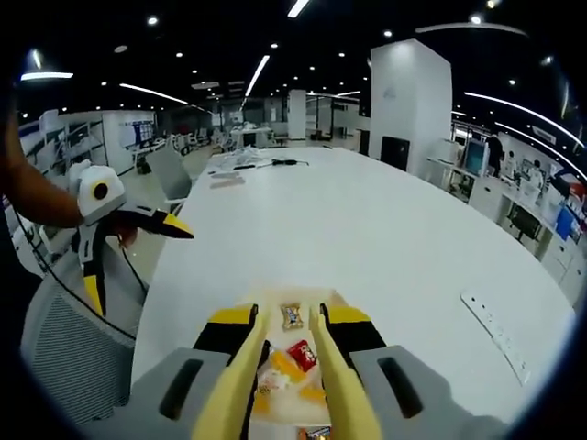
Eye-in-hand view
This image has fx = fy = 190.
> How much distance separates the camera from the tray at 275,306? Answer in centimeters. Just the number.
27.7
> For this image, is the camera closer to the red snack at 302,353 or not, when compared with point 390,304? Write 1 for yes and 0 for no.
1
> how far away is point 259,218 from the camera in this shot
Answer in centimeters. Just the number.
52.7
> Can you estimate how far point 138,175 is from the tray at 275,306? Answer in centimeters. Just the number.
664.0
> Give me the depth of point 386,126. Answer in centimeters. Just the number.
253.3
